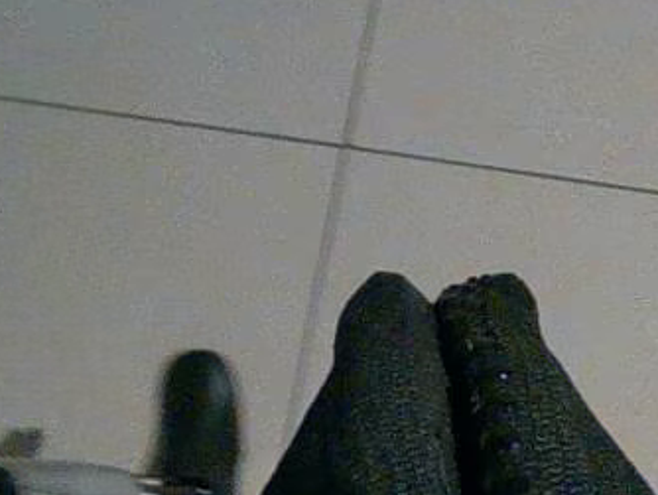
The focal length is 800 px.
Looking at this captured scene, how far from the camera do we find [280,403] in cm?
64.4

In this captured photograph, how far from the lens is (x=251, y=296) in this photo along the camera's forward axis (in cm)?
66.8

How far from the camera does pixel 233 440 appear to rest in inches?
25.48

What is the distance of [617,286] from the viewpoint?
603 mm

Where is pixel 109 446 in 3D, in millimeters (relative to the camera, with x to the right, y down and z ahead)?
(-182, 166, 677)

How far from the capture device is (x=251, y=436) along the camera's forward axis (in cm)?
64.5

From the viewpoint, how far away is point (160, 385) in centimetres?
67.5

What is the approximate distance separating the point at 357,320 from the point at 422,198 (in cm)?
57.5

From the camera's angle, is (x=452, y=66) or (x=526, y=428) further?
(x=452, y=66)

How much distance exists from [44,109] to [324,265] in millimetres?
311

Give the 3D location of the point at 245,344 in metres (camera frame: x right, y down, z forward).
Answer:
(-0.068, 0.079, 0.662)

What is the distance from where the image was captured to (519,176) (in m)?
0.63

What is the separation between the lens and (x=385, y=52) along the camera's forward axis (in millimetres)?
674

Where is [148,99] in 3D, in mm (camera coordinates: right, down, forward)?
(-160, -132, 726)

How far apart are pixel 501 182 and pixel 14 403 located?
459 mm

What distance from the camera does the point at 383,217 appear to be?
2.139ft

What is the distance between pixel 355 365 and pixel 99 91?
719 millimetres

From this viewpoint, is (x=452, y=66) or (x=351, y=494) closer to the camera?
(x=351, y=494)

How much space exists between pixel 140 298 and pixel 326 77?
0.809 feet

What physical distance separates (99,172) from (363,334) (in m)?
0.69
